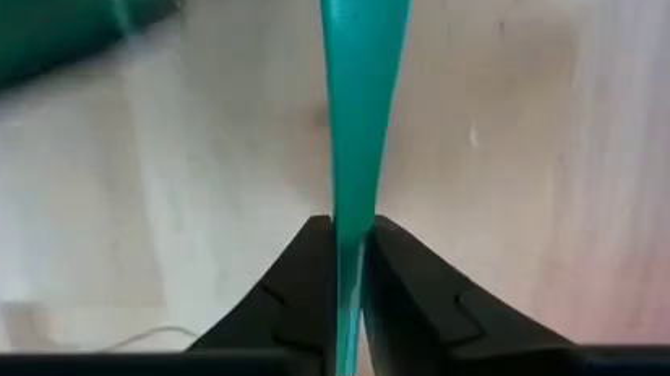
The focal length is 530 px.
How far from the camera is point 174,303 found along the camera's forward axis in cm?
13.2

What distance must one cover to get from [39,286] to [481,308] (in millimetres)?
110

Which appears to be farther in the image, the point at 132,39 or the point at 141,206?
the point at 141,206

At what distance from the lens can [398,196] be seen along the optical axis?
0.118 meters

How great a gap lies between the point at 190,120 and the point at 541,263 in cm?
8.6

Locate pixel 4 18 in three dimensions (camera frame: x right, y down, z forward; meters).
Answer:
(-0.048, -0.025, 0.073)

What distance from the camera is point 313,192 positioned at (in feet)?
0.386

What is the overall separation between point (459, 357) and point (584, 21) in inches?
2.88

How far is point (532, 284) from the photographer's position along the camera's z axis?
0.128 m

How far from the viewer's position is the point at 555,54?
10.4cm

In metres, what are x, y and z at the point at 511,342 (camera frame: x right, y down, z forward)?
(0.020, 0.018, 0.063)

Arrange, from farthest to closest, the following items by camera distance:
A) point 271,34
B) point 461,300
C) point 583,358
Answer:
point 271,34 → point 461,300 → point 583,358

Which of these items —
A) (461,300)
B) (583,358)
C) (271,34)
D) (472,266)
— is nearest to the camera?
(583,358)

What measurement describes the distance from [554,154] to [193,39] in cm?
7.8

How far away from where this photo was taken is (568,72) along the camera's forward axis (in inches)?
4.16

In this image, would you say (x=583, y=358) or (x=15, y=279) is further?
(x=15, y=279)

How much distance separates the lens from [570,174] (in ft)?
0.379

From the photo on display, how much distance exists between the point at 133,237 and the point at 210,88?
0.138 feet

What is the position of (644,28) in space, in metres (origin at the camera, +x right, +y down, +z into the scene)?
(0.059, -0.031, 0.102)

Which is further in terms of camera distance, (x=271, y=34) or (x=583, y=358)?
(x=271, y=34)

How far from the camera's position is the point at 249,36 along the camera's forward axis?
10.3 cm

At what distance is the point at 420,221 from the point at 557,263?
3.4cm

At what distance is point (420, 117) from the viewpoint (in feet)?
0.361
